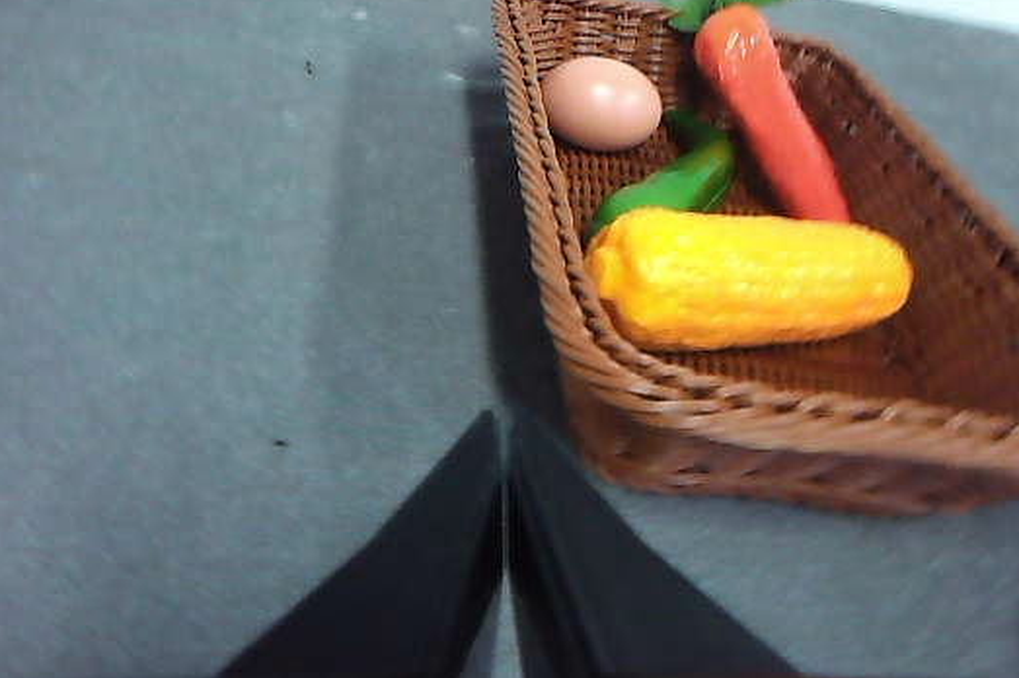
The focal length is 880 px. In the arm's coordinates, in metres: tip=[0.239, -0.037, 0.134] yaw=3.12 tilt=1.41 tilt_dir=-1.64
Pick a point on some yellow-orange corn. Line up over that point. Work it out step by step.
Yellow-orange corn: pixel (749, 279)
Spot straight below the gripper: below the image
Gap right in the image: about 0.096 m
Gap up in the image: about 0.152 m
Image right, in the arm's axes = (cos(yaw), sin(yaw)) = (cos(3.12), sin(3.12)) = (-1.000, 0.022)
Image up, in the arm's axes = (-sin(yaw), cos(yaw)) = (-0.022, -1.000)
Move = gap right * image right + gap up * image up = 0.096 * (-1.000, 0.022) + 0.152 * (-0.022, -1.000) = (-0.099, -0.150) m
Target = tip + move = (0.239, -0.037) + (-0.099, -0.150) = (0.140, -0.187) m
Length of the move = sqrt((-0.099)^2 + (-0.150)^2) = 0.180 m
Lined up to begin with (within 0.02 m)? 0.180 >= 0.02, so no
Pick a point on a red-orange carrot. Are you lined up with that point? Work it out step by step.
Red-orange carrot: pixel (768, 113)
Spot straight below the gripper: below the image
Gap right in the image: about 0.140 m
Gap up in the image: about 0.296 m
Image right, in the arm's axes = (cos(yaw), sin(yaw)) = (cos(3.12), sin(3.12)) = (-1.000, 0.022)
Image up, in the arm's axes = (-sin(yaw), cos(yaw)) = (-0.022, -1.000)
Move = gap right * image right + gap up * image up = 0.140 * (-1.000, 0.022) + 0.296 * (-0.022, -1.000) = (-0.147, -0.293) m
Target = tip + move = (0.239, -0.037) + (-0.147, -0.293) = (0.092, -0.330) m
Length of the move = sqrt((-0.147)^2 + (-0.293)^2) = 0.328 m
Lined up (within 0.02 m)? 0.328 >= 0.02, so no
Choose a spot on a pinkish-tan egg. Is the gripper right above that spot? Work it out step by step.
Pinkish-tan egg: pixel (603, 106)
Spot straight below the gripper: below the image
Gap right in the image: about 0.061 m
Gap up in the image: about 0.289 m
Image right, in the arm's axes = (cos(yaw), sin(yaw)) = (cos(3.12), sin(3.12)) = (-1.000, 0.022)
Image up, in the arm's axes = (-sin(yaw), cos(yaw)) = (-0.022, -1.000)
Move = gap right * image right + gap up * image up = 0.061 * (-1.000, 0.022) + 0.289 * (-0.022, -1.000) = (-0.067, -0.288) m
Target = tip + move = (0.239, -0.037) + (-0.067, -0.288) = (0.172, -0.325) m
Length of the move = sqrt((-0.067)^2 + (-0.288)^2) = 0.296 m
Lined up (within 0.02 m)? 0.296 >= 0.02, so no
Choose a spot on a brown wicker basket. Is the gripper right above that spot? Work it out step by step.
Brown wicker basket: pixel (540, 211)
Spot straight below the gripper: below the image
Gap right in the image: about 0.021 m
Gap up in the image: about 0.148 m
Image right, in the arm's axes = (cos(yaw), sin(yaw)) = (cos(3.12), sin(3.12)) = (-1.000, 0.022)
Image up, in the arm's axes = (-sin(yaw), cos(yaw)) = (-0.022, -1.000)
Move = gap right * image right + gap up * image up = 0.021 * (-1.000, 0.022) + 0.148 * (-0.022, -1.000) = (-0.024, -0.148) m
Target = tip + move = (0.239, -0.037) + (-0.024, -0.148) = (0.215, -0.185) m
Length of the move = sqrt((-0.024)^2 + (-0.148)^2) = 0.150 m
Lined up (within 0.02 m)? 0.150 >= 0.02, so no
